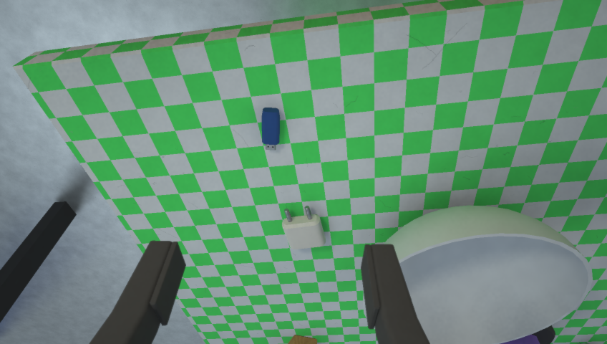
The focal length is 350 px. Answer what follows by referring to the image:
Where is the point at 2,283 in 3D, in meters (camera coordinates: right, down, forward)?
(-1.049, 0.388, 1.223)

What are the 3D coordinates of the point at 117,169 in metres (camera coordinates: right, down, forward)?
(-0.160, -0.002, 0.301)

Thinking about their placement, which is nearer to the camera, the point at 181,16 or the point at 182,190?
the point at 182,190

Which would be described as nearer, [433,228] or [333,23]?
[333,23]

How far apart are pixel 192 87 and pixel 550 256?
12.98 inches

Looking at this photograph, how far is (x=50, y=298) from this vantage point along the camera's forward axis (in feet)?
6.821

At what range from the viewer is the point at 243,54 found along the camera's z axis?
0.761 ft

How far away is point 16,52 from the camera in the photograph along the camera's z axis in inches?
43.41

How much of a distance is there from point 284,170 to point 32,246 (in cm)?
149.7

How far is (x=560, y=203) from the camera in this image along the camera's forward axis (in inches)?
12.24

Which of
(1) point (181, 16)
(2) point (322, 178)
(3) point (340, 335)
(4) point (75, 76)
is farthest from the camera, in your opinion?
(1) point (181, 16)

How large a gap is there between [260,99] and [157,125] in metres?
0.084

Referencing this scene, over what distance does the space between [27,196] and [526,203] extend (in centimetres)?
185.0

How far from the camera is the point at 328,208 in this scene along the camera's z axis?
324 millimetres

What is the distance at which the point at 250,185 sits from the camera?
12.16 inches

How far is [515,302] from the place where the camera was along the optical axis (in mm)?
346

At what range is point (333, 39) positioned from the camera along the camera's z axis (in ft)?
0.736
